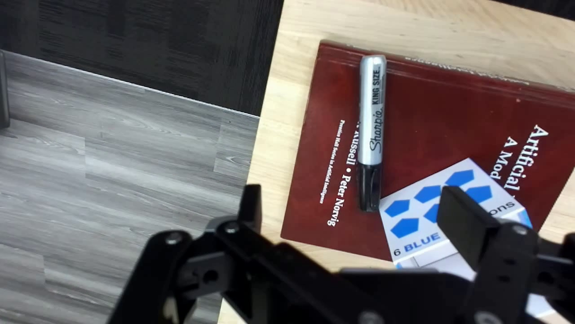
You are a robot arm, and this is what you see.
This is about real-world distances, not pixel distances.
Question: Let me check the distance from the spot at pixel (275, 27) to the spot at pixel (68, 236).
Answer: about 4.5 ft

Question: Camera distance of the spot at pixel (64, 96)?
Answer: about 4.2 ft

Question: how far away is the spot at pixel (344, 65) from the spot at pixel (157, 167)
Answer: about 4.1 ft

